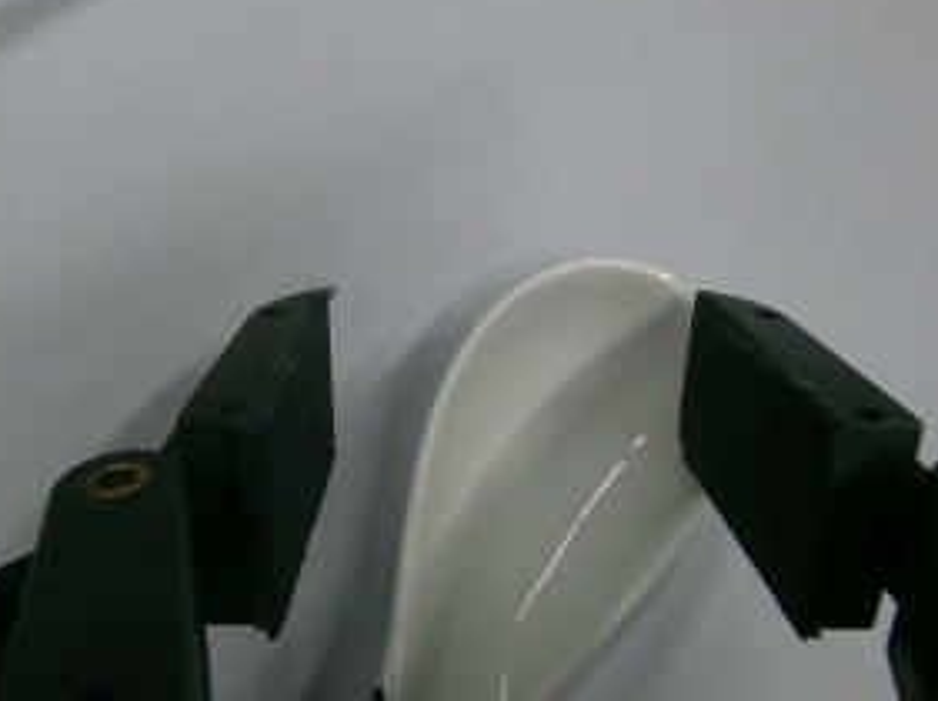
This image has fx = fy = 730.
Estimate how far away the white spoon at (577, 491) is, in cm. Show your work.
Actual span ≈ 4.0 cm
Opposite edges: (416, 466), (702, 511)
Span in the image = √((702 − 416)² + (511 − 466)²) = 290 px
Depth = focal length × actual span ÷ span in the image = 730 × 4.0 ÷ 290 = 10.1 cm
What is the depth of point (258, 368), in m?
0.076
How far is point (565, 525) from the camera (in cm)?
9.7
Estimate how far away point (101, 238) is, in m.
0.121
